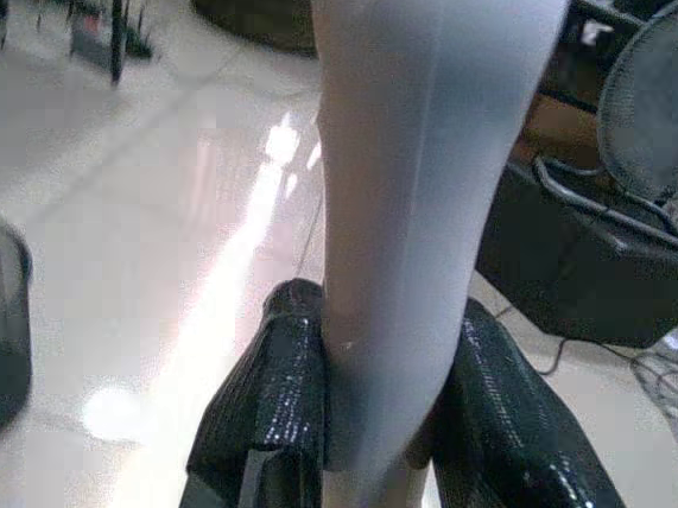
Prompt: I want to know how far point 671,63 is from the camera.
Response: 93.5cm.

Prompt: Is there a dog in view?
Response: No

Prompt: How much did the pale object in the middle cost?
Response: I can't tell its price from the photo.

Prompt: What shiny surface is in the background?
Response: Floor

